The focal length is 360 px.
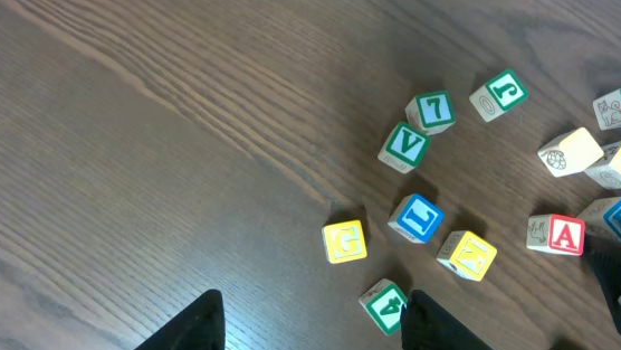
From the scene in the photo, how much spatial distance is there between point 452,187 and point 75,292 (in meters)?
0.341

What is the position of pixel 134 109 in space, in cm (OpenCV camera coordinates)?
(-16.1, -6.0, 33.2)

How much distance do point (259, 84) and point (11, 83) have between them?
22.8 centimetres

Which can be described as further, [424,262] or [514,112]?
[514,112]

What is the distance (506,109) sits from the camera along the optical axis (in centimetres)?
31.2

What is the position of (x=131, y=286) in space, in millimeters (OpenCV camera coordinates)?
(-153, 95, 306)

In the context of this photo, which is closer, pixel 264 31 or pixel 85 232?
pixel 85 232

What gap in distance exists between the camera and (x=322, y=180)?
0.326 meters

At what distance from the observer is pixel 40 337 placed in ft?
0.974

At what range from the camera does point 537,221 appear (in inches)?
12.26

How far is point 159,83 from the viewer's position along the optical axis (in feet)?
1.106

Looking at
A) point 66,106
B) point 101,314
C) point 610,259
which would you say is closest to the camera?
point 610,259

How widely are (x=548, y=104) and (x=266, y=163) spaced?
0.275m

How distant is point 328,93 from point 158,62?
0.533 feet

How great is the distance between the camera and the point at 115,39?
1.126ft

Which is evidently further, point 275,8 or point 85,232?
point 275,8

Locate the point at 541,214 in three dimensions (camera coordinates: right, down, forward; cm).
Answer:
(21.0, 3.6, 32.7)

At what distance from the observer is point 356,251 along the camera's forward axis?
287 millimetres

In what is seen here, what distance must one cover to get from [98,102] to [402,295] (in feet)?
1.034

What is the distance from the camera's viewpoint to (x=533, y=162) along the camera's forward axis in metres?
0.336

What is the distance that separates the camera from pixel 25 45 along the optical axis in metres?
0.339

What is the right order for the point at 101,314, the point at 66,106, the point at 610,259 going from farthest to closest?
the point at 66,106, the point at 101,314, the point at 610,259

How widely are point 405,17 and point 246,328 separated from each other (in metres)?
0.324
